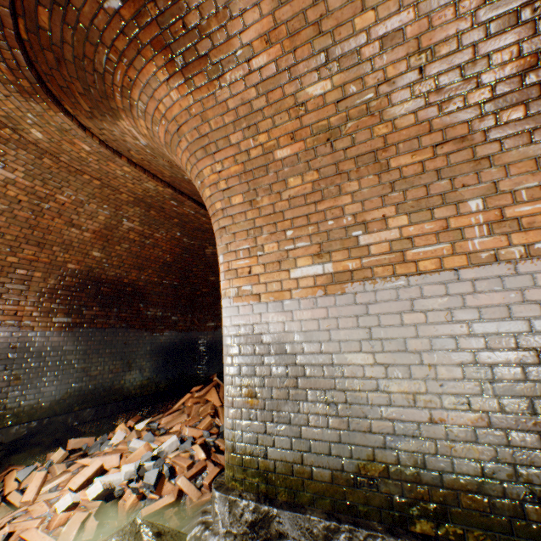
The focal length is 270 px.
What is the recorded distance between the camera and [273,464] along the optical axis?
2.22 m

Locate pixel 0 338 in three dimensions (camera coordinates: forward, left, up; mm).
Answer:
(4662, 4627, -1164)

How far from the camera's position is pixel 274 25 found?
212 centimetres

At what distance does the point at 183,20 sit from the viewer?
7.37 ft

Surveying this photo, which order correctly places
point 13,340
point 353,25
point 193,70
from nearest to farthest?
1. point 353,25
2. point 193,70
3. point 13,340

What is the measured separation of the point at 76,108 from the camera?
3382 millimetres

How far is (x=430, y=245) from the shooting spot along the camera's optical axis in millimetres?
1987

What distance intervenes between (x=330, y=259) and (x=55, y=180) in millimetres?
4915

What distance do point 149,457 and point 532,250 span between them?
3868 mm

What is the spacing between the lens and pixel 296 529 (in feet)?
6.38

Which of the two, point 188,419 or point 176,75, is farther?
point 188,419

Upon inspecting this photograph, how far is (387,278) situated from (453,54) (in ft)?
5.25

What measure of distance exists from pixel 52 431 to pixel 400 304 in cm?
554

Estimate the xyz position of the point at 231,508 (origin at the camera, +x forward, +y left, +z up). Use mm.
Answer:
(2193, 315, -1921)

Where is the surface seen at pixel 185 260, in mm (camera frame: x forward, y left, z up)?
(7923, 2474, 297)

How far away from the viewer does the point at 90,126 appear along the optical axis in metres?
3.68

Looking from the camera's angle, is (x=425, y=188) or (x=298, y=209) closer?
(x=425, y=188)

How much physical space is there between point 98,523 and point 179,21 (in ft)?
14.4

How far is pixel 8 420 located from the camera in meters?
4.62

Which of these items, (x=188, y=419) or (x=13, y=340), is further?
(x=13, y=340)

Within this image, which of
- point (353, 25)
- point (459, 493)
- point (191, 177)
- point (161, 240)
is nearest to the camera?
point (459, 493)

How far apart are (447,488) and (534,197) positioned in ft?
6.36

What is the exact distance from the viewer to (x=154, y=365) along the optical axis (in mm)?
7357
